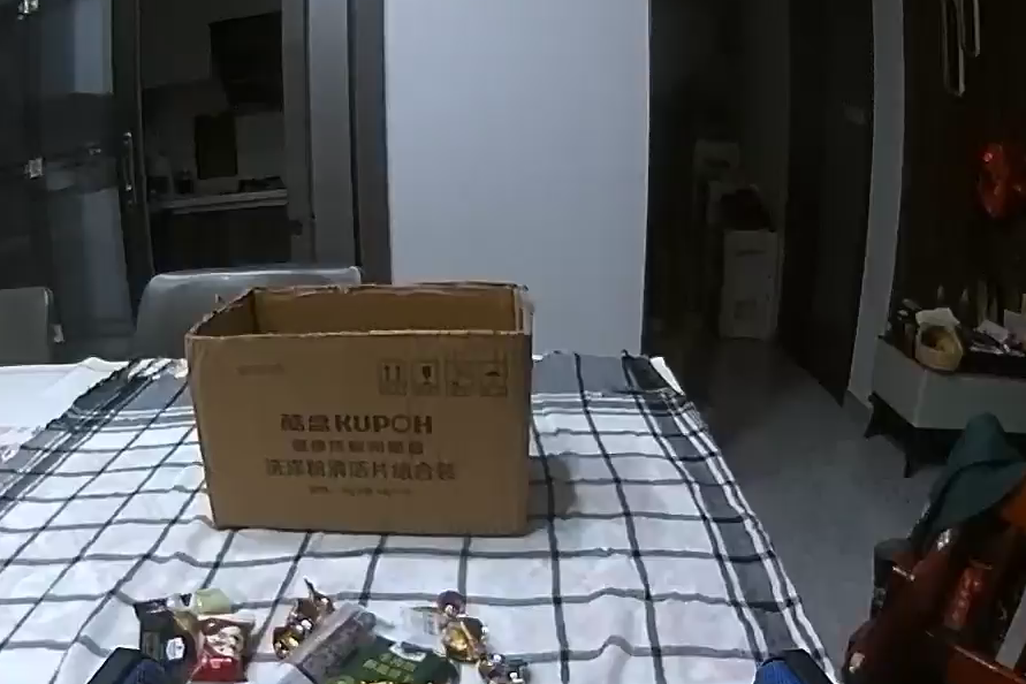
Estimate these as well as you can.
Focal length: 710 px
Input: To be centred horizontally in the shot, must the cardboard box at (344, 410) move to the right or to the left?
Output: right
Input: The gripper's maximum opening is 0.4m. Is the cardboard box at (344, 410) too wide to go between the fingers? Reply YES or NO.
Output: NO
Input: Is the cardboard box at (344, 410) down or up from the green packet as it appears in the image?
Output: up
